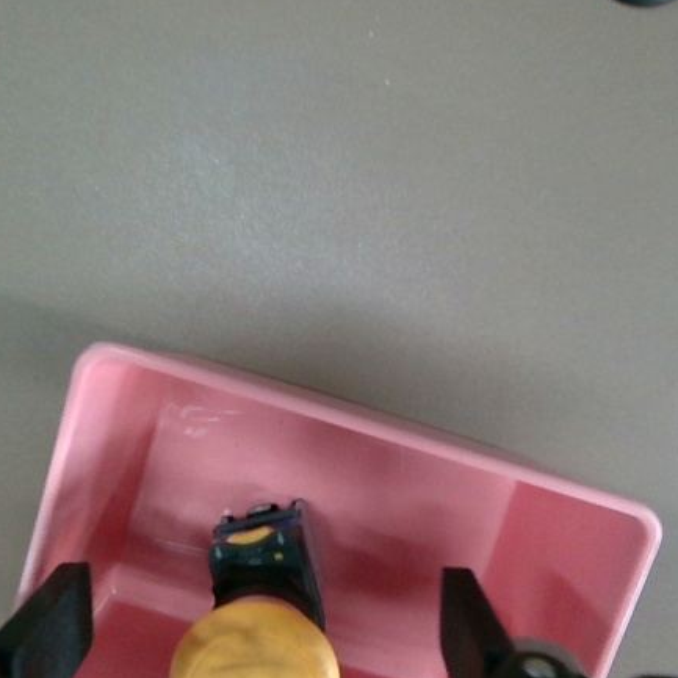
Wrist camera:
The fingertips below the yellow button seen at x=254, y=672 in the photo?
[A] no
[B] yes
A
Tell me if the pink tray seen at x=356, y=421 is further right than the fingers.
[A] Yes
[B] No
A
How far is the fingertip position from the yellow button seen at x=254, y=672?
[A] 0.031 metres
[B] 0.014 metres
A
